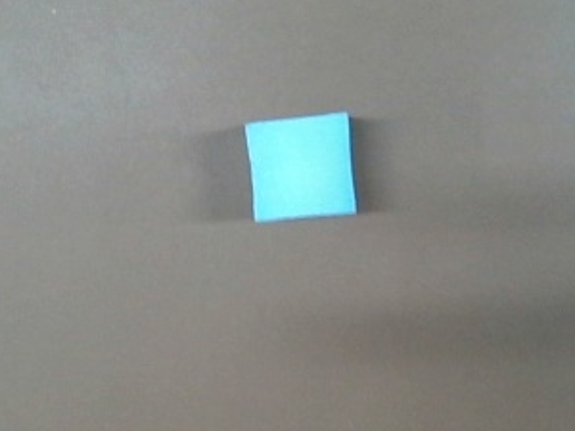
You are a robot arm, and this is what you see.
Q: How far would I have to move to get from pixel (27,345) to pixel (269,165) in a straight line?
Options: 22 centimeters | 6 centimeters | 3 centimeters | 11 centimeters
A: 22 centimeters
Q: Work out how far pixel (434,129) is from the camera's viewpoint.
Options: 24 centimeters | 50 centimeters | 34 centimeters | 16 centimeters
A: 50 centimeters
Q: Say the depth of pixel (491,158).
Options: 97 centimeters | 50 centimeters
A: 50 centimeters
